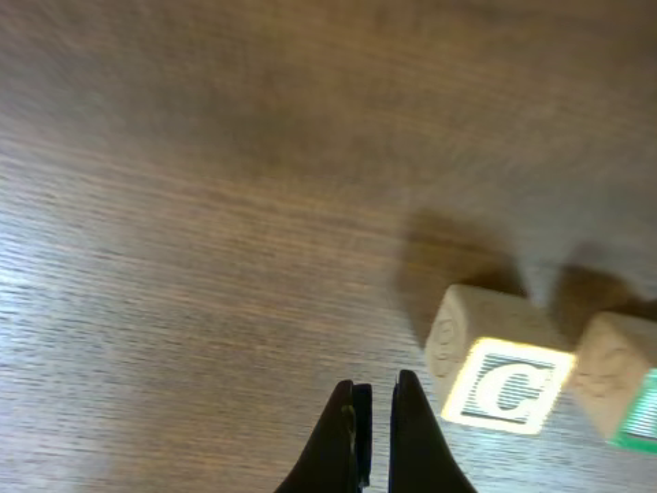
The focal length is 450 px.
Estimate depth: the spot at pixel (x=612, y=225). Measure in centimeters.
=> Roughly 13.1 centimeters from the viewpoint.
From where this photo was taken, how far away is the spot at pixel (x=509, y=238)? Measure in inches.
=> Roughly 5.3 inches.
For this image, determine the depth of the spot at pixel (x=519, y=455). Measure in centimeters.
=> Somewhere near 16.9 centimeters.
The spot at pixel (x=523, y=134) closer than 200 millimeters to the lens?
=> Yes.
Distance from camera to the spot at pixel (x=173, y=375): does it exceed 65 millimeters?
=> Yes.
